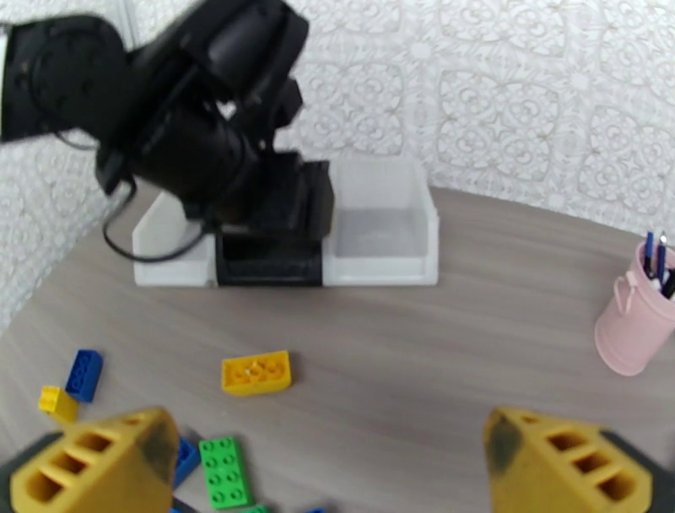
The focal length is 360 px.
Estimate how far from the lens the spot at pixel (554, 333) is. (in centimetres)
Estimated at 32.0 centimetres.
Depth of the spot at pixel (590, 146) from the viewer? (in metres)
It's 0.404 metres away.
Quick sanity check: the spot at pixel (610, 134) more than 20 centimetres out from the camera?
yes
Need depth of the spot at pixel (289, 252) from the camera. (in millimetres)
369 millimetres or so.
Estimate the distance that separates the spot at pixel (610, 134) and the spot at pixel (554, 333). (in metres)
It comes to 0.329 metres.
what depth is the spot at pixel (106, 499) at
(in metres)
Approximately 0.049 metres.
